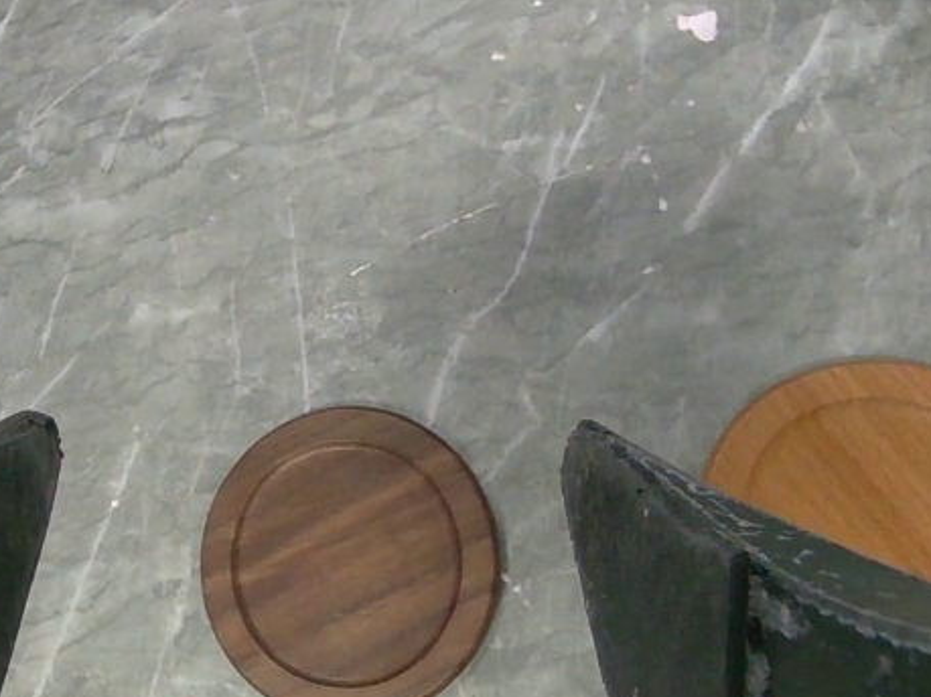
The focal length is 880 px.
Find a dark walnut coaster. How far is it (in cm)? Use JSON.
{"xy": [351, 533], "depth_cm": 25.7}
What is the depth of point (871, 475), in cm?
22.5
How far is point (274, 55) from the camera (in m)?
0.315
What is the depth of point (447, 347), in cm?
27.0
